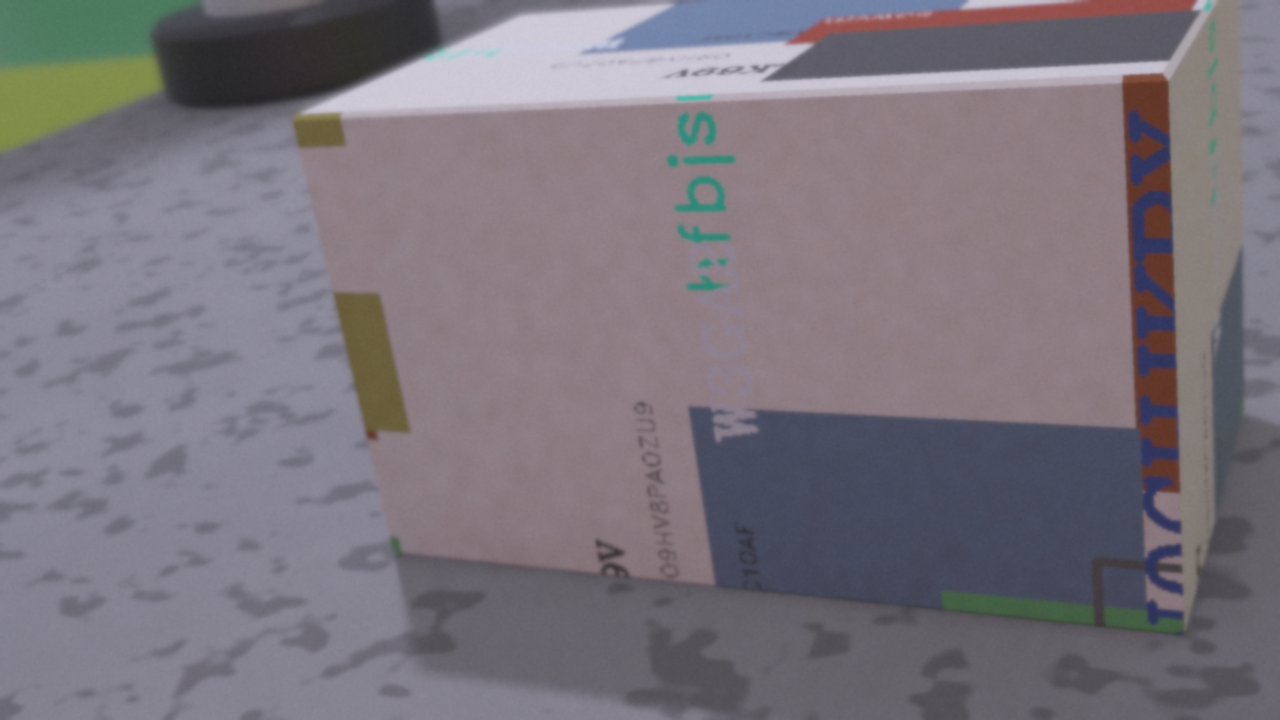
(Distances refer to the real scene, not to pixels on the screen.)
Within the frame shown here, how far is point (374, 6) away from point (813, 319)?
1.628 ft

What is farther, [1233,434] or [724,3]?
[724,3]

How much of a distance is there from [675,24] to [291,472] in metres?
0.115

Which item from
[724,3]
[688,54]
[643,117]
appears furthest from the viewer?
[724,3]

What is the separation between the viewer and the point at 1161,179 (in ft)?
0.613

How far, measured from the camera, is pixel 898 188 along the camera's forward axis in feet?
0.661

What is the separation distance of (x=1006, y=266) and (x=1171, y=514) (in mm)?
39

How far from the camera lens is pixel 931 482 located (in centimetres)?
21.6

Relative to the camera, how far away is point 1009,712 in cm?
20.0

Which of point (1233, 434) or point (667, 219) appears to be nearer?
point (667, 219)

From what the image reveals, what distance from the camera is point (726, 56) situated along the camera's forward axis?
23.0cm

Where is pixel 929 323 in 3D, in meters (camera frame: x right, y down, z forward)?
(0.038, -0.005, 0.207)

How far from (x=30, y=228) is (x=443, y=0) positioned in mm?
403

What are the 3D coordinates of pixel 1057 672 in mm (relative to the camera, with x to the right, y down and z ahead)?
(54, 41, 207)

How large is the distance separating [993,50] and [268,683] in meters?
0.137

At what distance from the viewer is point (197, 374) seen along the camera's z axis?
1.200ft

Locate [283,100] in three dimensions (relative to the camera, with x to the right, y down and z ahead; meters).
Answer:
(-0.150, -0.109, 0.668)

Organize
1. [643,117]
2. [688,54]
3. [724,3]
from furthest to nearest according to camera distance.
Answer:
1. [724,3]
2. [688,54]
3. [643,117]

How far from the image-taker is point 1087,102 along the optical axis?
187 millimetres

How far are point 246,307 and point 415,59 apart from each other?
306 mm

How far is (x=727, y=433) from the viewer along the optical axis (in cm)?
22.7

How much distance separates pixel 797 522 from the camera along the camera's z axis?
0.749 feet

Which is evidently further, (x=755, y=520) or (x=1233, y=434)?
(x=1233, y=434)
